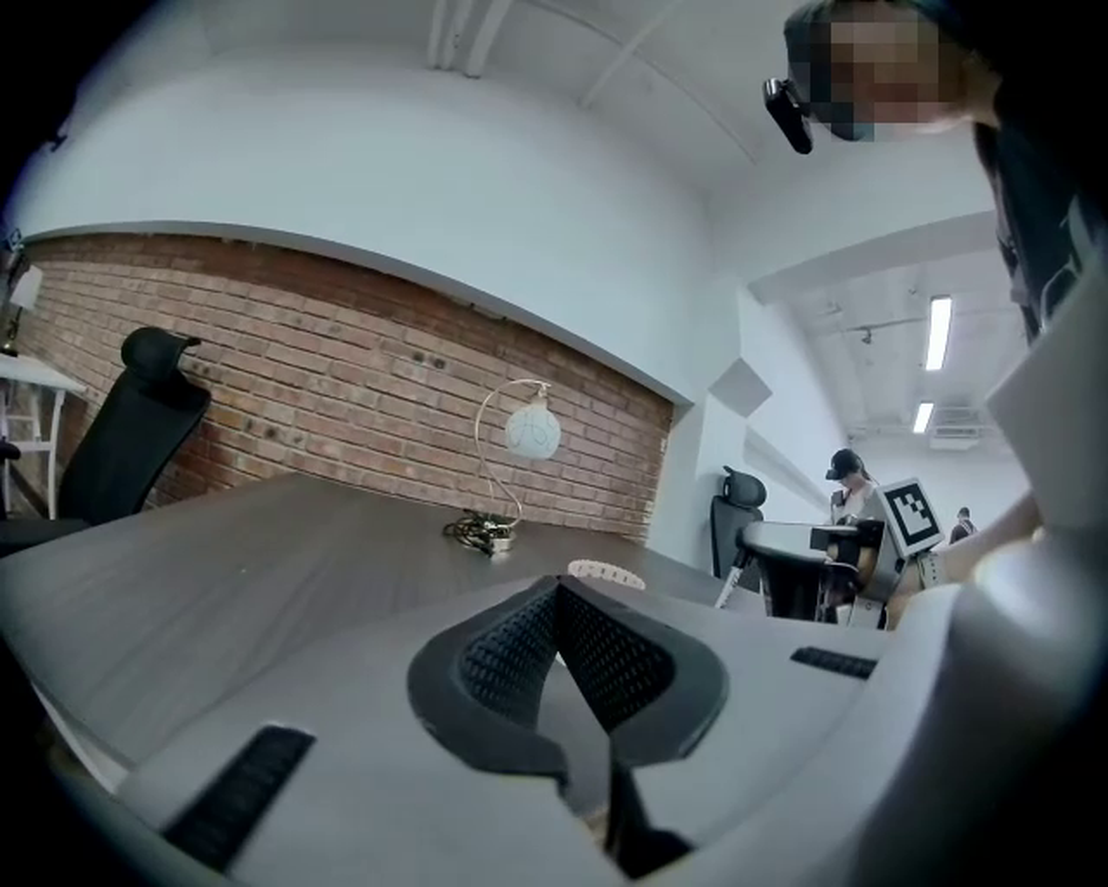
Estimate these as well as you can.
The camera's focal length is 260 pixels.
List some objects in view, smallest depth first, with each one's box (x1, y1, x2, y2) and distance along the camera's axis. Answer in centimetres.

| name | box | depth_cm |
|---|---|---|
| white plastic basket | [568, 560, 646, 591] | 29.7 |
| white table lamp | [473, 379, 561, 551] | 56.6 |
| black office chair | [710, 466, 767, 591] | 102.9 |

